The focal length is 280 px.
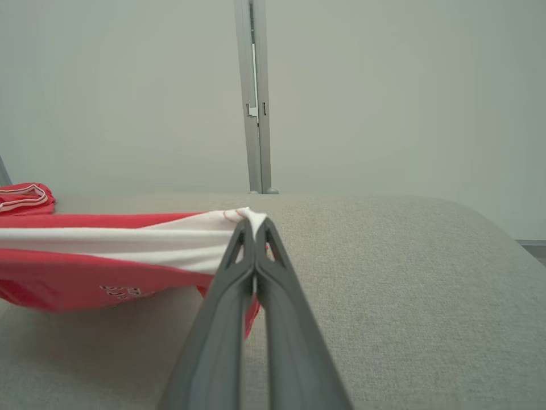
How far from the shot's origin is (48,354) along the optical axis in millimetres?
235

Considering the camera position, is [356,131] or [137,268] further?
[356,131]

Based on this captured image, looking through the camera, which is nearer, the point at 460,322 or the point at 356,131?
the point at 460,322

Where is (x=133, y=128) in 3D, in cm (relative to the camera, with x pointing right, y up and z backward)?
(-41.4, 22.8, -79.1)

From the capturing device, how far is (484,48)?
651 mm

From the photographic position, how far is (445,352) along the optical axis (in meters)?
0.241

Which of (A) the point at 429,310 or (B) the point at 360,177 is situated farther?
(B) the point at 360,177

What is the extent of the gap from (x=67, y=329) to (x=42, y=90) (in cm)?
84.7

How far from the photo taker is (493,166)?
0.768 m

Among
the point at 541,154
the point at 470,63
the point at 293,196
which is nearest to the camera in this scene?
the point at 293,196

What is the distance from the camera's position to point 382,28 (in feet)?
2.130

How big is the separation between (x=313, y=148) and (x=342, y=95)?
0.150 metres

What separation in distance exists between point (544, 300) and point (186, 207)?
473mm

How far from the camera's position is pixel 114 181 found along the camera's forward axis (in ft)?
2.879

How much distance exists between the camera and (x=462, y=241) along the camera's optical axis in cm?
38.8

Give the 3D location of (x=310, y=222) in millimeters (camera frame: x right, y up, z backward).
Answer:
(55, -27, -421)

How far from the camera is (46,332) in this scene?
253mm

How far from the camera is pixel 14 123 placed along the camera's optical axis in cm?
81.8

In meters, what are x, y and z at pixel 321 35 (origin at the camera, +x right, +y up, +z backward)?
(0.115, 0.400, -0.662)

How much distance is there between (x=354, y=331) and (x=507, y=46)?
757 millimetres

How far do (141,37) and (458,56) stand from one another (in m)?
0.766

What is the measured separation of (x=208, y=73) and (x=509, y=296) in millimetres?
724

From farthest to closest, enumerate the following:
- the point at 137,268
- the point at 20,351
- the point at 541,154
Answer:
the point at 541,154 → the point at 20,351 → the point at 137,268
